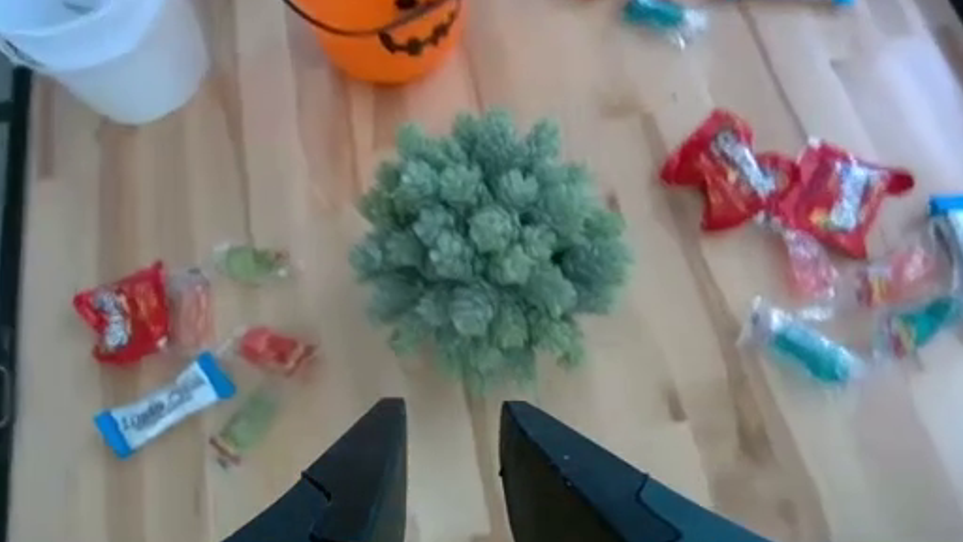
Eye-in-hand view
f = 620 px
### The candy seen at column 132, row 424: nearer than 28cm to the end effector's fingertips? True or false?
False

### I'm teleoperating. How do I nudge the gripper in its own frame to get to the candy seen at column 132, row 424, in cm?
It's 19.5cm left, 14.5cm down and 26.2cm forward.

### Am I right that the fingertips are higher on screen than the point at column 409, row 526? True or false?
True.

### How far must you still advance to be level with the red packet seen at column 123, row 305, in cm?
Still 31.6cm.

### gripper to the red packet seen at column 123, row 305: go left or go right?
Looks like left.

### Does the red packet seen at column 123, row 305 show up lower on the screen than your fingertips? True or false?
False.

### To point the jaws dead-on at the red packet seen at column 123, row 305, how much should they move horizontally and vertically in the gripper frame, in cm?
It's 21.5cm left and 8.0cm down.

